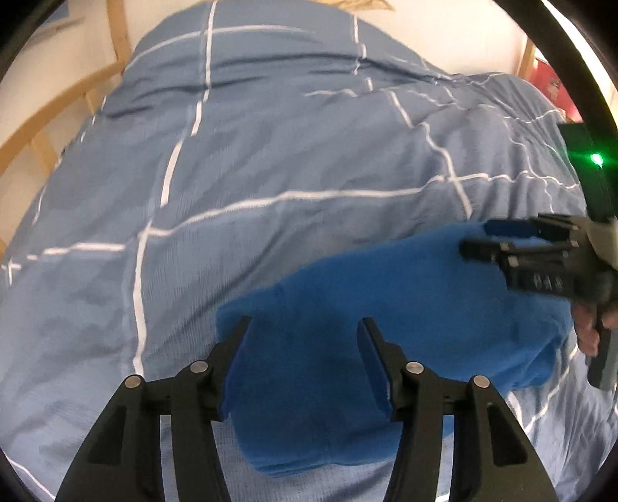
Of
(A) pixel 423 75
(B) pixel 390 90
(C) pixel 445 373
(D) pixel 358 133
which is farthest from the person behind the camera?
(A) pixel 423 75

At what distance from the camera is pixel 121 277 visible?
0.541 feet

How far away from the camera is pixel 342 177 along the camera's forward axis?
21.0 centimetres

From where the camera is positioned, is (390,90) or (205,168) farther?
(390,90)

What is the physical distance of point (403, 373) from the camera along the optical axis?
0.072 meters

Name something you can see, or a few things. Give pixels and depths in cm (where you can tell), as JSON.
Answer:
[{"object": "grey-blue checked duvet", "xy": [293, 161], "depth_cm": 21.8}, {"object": "bright blue pants", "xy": [386, 328]}]

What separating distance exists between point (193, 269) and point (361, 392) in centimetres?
14.6

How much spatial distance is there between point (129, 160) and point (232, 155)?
160mm

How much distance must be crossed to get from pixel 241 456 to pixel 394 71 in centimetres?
75.6

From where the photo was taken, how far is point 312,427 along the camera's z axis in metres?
0.101

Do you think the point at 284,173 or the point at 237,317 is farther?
the point at 284,173

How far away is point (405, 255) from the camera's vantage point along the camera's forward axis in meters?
0.152

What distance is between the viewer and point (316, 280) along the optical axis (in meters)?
0.137

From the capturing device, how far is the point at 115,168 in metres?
0.224

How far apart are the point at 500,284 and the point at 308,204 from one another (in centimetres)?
17.9

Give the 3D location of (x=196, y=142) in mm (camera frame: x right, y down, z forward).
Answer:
(-136, -150, 246)

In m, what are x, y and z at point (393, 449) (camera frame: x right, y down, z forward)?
(0.048, 0.102, 0.094)

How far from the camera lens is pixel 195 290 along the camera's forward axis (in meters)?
0.166
